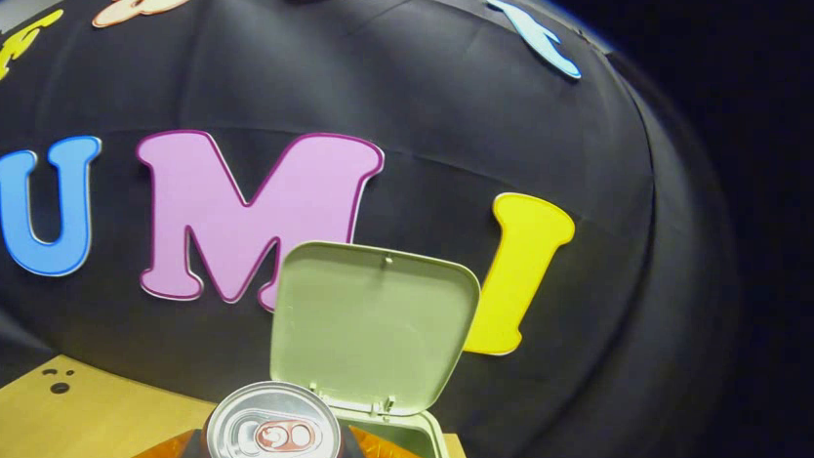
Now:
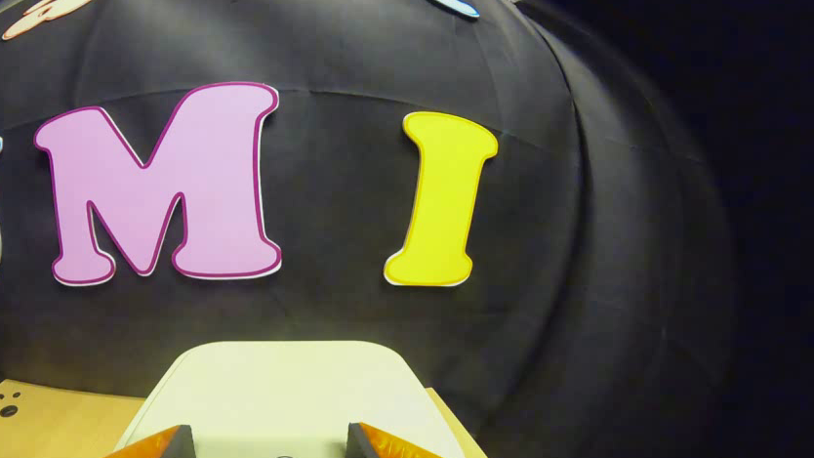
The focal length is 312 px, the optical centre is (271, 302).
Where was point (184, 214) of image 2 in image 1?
[278, 257]
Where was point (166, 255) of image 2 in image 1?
[253, 289]
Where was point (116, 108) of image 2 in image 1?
[223, 138]
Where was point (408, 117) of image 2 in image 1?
[499, 198]
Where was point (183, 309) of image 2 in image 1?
[258, 335]
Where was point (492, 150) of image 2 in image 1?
[567, 237]
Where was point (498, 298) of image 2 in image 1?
[537, 368]
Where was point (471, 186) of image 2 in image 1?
[540, 270]
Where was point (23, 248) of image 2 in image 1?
[112, 251]
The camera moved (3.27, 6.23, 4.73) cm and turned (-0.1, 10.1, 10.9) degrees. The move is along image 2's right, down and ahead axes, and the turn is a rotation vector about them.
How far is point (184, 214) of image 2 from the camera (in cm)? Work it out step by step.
Match in image 1: (278, 257)
Lens distortion: too large to triangulate
Depth ≈ 37.8 cm
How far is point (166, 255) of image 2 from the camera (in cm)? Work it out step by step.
Match in image 1: (253, 289)
Lens distortion: too large to triangulate
Depth ≈ 40.6 cm
